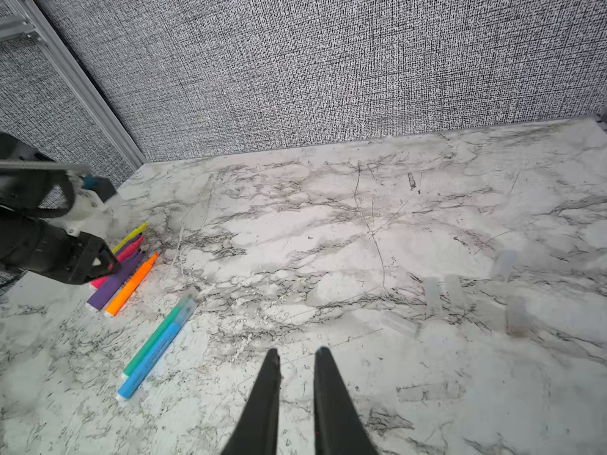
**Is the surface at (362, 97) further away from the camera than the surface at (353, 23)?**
Yes

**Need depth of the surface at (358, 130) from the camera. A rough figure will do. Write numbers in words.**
Sixty-one centimetres

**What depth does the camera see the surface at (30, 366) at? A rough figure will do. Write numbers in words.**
Thirty-nine centimetres

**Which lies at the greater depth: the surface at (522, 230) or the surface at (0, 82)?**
The surface at (0, 82)

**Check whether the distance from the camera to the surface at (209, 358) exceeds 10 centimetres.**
Yes

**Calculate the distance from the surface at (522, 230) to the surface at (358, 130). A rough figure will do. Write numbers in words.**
Thirty-eight centimetres

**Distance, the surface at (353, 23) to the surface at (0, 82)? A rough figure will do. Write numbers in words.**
Eighty-one centimetres

